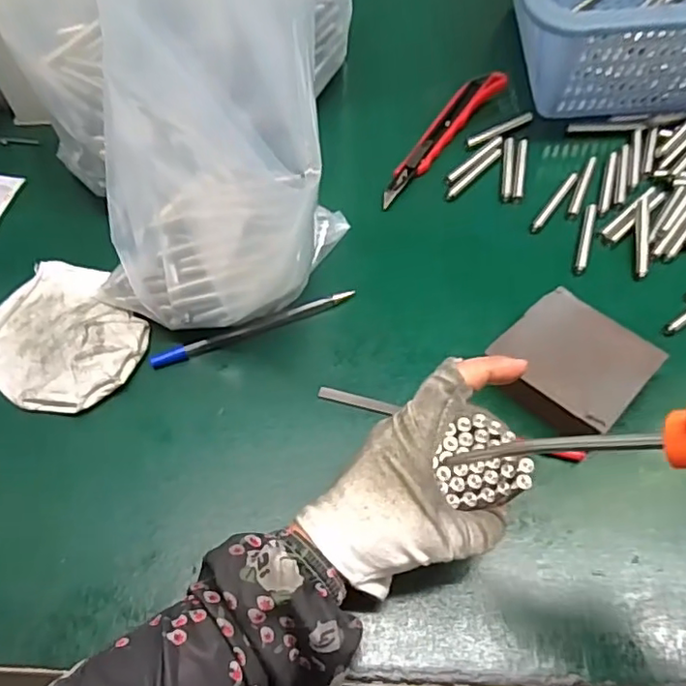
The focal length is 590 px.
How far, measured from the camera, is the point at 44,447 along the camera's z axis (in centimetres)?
36.4

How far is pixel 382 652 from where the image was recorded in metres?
0.283

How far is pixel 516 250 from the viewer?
1.439 feet

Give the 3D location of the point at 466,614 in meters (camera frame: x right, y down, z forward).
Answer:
(0.066, 0.144, 0.295)

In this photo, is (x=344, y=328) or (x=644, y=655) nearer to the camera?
(x=644, y=655)

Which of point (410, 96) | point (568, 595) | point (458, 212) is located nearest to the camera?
point (568, 595)

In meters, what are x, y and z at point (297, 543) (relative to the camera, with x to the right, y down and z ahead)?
(-0.021, 0.095, 0.264)

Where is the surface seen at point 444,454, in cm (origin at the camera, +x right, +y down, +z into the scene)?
(5.0, 5.6, 28.8)

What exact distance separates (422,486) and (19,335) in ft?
0.995

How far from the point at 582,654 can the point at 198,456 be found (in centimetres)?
24.0

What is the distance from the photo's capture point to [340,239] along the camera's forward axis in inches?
17.60

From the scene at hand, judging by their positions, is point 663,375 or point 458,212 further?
point 458,212

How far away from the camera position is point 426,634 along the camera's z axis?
0.289 meters

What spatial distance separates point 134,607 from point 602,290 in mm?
354

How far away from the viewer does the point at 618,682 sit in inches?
10.85

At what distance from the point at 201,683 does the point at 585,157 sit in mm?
441

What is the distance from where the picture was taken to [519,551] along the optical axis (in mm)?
314

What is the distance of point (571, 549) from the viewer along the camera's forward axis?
1.035ft

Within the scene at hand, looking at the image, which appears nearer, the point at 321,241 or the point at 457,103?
the point at 321,241

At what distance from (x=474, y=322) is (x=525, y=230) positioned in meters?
0.087

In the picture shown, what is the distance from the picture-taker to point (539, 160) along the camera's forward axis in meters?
0.481

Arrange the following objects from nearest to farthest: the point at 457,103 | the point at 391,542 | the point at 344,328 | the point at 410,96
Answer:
the point at 391,542
the point at 344,328
the point at 457,103
the point at 410,96

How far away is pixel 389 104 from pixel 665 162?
23.8 cm
